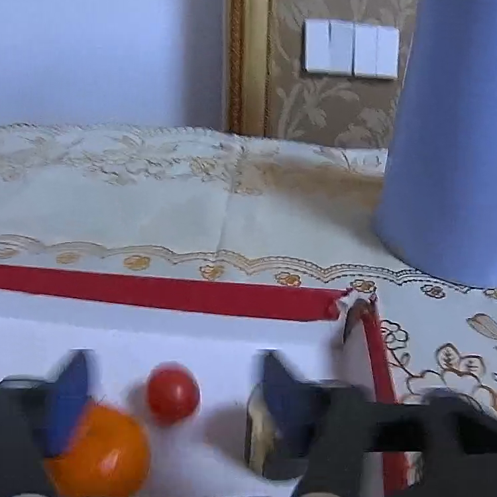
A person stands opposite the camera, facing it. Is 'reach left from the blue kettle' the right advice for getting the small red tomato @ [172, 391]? No.
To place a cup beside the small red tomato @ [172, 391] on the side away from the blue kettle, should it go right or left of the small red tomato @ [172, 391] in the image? Left.
